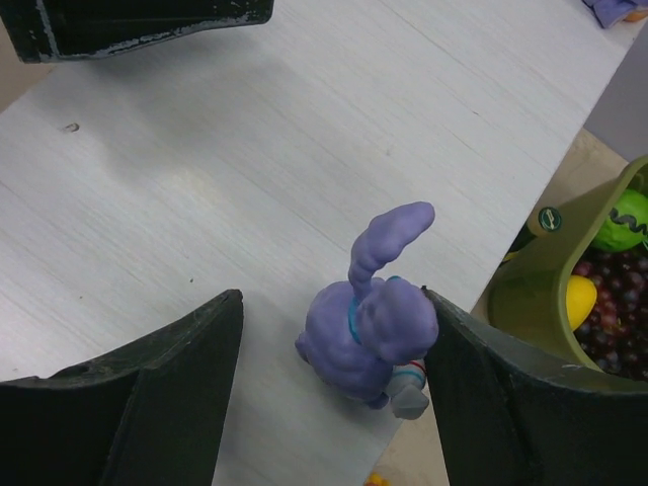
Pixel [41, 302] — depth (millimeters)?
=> The camera is separated from pixel [41, 302] by 143 millimeters.
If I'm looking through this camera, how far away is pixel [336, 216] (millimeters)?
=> The distance between the lens and pixel [336, 216] is 169 millimeters.
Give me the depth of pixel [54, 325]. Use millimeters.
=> The distance from the camera to pixel [54, 325] is 142 millimeters.
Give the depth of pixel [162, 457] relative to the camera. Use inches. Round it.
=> Seen from the camera, pixel [162, 457] lies at a depth of 3 inches.
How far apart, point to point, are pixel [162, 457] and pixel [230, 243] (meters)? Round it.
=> Pixel [230, 243] lies at a distance from pixel [162, 457] of about 0.09 meters.
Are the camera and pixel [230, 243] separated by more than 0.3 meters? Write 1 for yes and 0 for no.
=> 0
